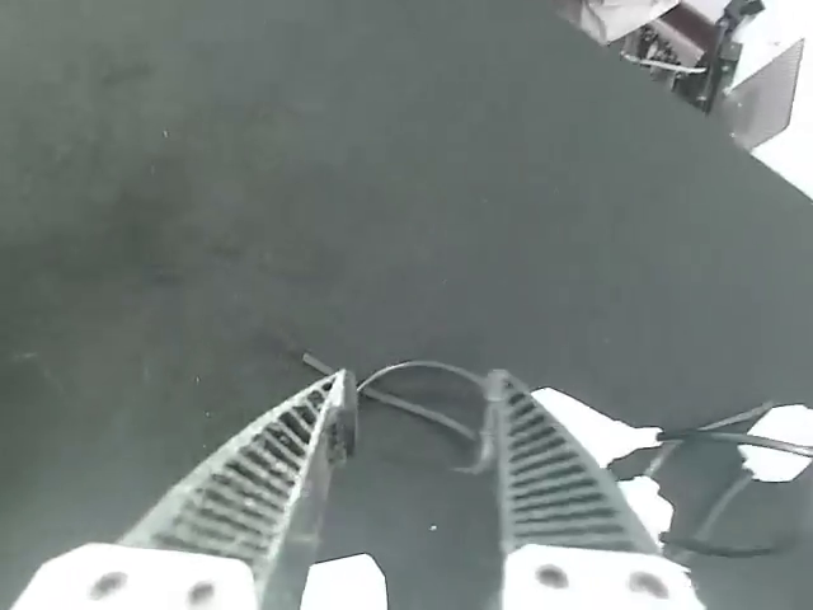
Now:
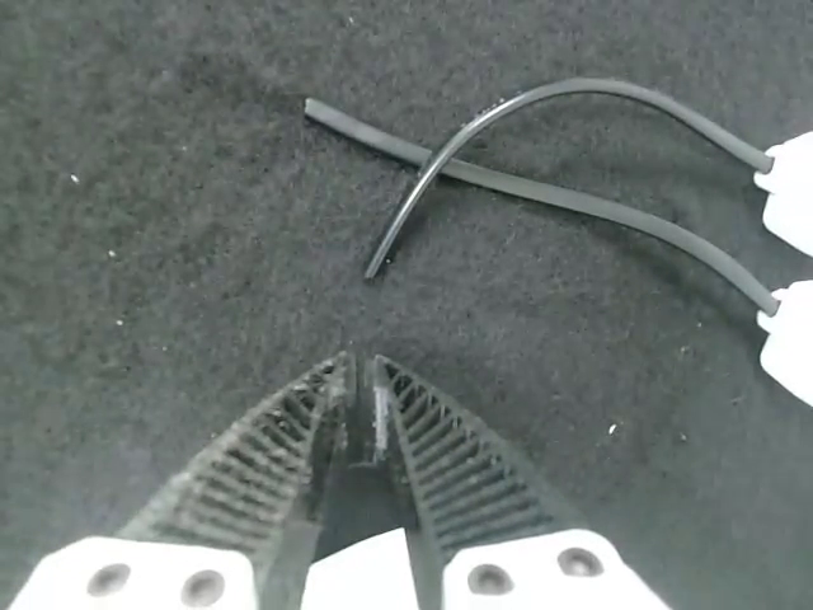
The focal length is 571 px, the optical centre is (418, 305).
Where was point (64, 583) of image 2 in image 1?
on the gripper
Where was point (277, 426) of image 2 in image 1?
on the gripper
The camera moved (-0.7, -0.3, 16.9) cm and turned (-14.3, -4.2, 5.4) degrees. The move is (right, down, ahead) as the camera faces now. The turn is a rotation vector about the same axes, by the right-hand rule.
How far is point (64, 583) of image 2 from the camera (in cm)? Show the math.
Match in image 1: it moves with the camera, so can't triangulate
Depth by eye ≈ 7.3 cm
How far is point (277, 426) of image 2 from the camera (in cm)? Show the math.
Match in image 1: it moves with the camera, so can't triangulate
Depth by eye ≈ 10.8 cm
